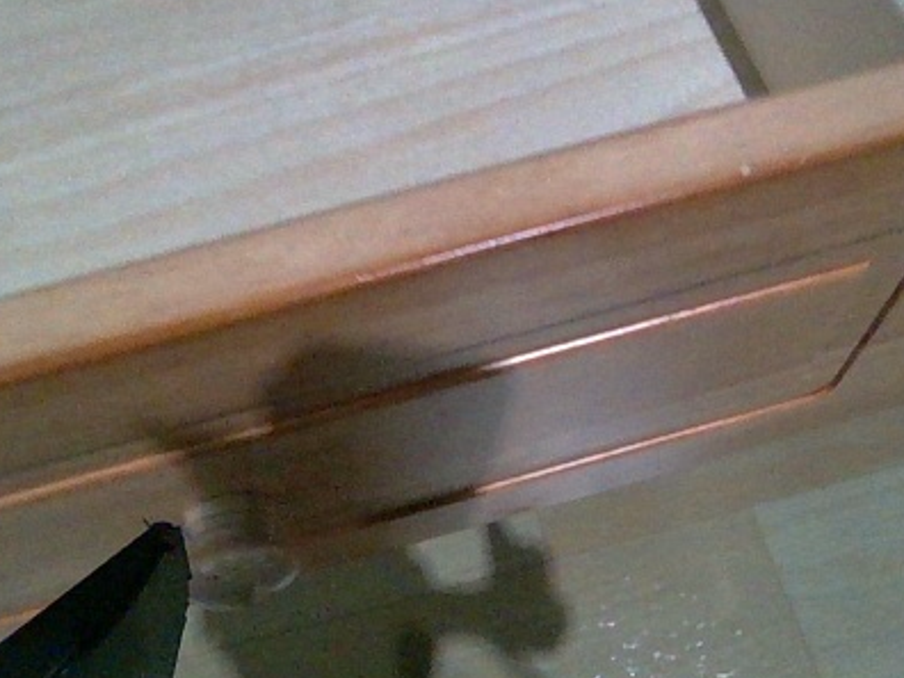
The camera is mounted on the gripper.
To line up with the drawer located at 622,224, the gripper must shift right.
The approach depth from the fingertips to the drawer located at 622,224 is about 35 mm.
